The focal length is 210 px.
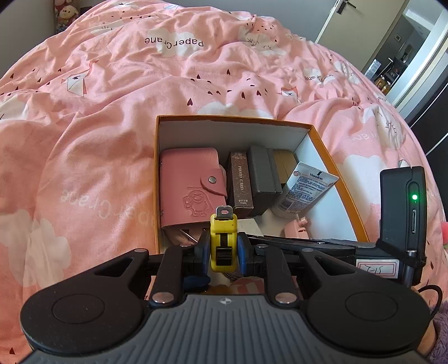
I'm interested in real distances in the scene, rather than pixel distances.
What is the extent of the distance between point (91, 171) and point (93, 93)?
0.18m

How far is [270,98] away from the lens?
16.59 inches

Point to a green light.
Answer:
[415,197]

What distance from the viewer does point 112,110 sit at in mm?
281

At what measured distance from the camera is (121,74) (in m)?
0.34

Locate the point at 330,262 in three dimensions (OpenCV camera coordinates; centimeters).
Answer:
(4.7, 3.3, 8.0)

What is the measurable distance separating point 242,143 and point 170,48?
39.2 cm

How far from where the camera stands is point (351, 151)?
29.5cm

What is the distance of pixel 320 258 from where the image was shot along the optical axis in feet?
0.28

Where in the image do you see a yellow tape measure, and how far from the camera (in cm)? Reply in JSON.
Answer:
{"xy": [223, 240], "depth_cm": 13.2}

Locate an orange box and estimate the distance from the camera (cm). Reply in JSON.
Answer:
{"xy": [229, 119], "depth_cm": 23.5}

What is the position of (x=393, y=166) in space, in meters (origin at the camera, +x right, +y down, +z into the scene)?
(0.276, -0.033, 0.260)

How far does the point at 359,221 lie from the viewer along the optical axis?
0.655 feet

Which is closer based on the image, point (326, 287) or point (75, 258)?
point (326, 287)

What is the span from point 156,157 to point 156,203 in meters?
0.05

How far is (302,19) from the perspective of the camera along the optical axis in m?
1.37

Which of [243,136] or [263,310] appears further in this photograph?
[243,136]

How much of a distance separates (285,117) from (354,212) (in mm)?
258

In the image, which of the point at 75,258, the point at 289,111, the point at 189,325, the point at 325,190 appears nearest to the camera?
the point at 189,325

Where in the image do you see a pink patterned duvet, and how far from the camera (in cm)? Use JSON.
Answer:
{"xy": [111, 97], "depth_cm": 30.2}

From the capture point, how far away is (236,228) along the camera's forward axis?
0.13 meters
